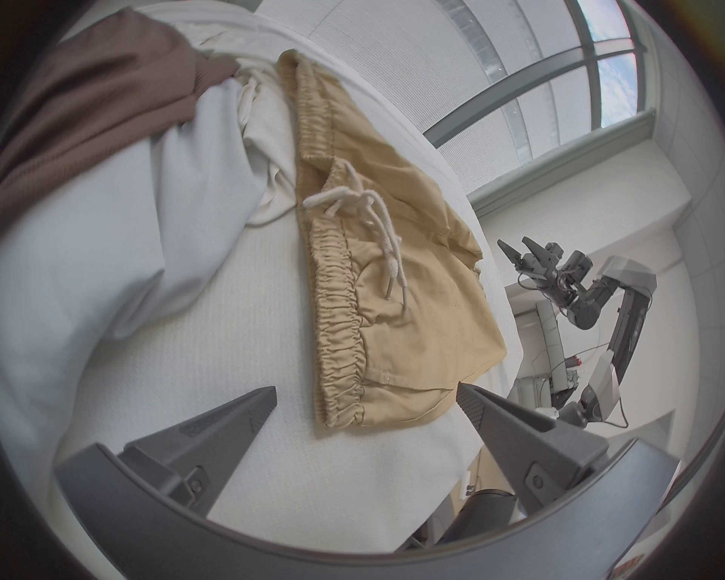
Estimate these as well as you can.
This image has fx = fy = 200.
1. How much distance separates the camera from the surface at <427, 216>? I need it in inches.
Approx. 8.9 inches.
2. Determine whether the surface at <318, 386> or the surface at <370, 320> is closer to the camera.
The surface at <318, 386>.
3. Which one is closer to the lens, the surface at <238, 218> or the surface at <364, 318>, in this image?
The surface at <238, 218>.
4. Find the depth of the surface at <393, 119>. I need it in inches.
Approx. 21.4 inches.
